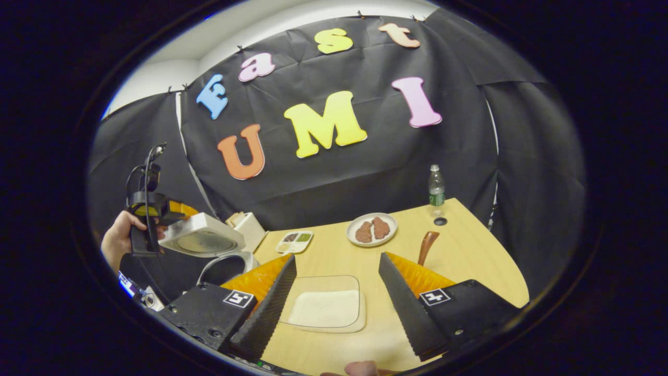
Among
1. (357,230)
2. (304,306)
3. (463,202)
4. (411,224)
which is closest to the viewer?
(304,306)

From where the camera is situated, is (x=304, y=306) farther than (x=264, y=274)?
Yes

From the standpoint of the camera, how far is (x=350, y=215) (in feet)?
2.77

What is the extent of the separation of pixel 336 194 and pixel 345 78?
68.1cm

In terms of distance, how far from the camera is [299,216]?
0.89 metres

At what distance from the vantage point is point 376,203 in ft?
2.65

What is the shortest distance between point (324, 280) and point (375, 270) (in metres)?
0.15

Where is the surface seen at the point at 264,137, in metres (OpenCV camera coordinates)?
(-0.375, -0.328, 0.789)

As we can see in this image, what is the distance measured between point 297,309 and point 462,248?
1.665 ft

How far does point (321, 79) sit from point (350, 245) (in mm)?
894

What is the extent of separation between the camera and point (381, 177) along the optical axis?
767mm

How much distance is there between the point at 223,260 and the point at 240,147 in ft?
2.26

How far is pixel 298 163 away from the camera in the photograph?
82.0 centimetres

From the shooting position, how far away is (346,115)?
0.73 meters

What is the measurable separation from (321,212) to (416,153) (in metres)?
0.58

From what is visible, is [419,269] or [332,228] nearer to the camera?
[419,269]

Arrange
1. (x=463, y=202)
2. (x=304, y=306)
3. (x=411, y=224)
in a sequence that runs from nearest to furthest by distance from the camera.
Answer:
1. (x=304, y=306)
2. (x=411, y=224)
3. (x=463, y=202)

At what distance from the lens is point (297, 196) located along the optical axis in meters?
0.86

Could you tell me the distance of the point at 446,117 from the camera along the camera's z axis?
24.21 inches

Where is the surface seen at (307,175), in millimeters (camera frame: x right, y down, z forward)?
(-140, -91, 827)

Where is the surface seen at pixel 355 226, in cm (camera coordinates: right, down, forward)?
(8.2, 16.3, 67.6)

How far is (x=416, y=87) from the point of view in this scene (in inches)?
23.71

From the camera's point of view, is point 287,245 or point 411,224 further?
point 287,245
